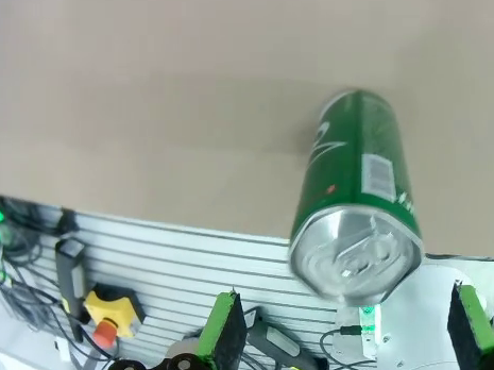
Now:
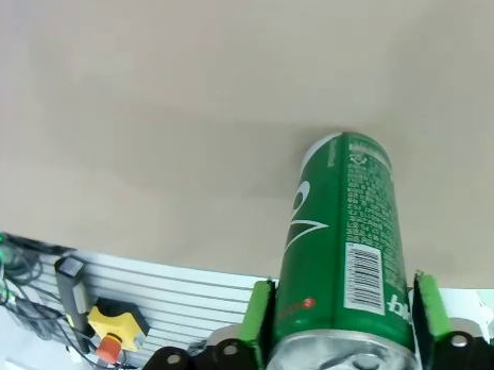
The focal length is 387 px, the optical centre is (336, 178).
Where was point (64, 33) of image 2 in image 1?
out of view
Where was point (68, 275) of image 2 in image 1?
[68, 256]
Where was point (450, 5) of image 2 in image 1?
out of view
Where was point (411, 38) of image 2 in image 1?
[418, 11]
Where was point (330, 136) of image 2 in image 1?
[346, 93]
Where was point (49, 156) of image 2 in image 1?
[75, 115]
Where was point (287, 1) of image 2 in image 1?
out of view
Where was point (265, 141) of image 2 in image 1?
[286, 100]
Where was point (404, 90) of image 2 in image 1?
[410, 56]
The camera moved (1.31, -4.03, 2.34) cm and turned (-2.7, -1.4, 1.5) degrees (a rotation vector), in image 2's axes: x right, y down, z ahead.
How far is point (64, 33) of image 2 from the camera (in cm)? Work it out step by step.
Same point in image 1: out of view, so can't triangulate
Depth by eye ≈ 18.2 cm
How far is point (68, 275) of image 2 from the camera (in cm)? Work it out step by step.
Same point in image 1: (68, 256)
Lens distortion: too large to triangulate
Depth by eye ≈ 47.5 cm
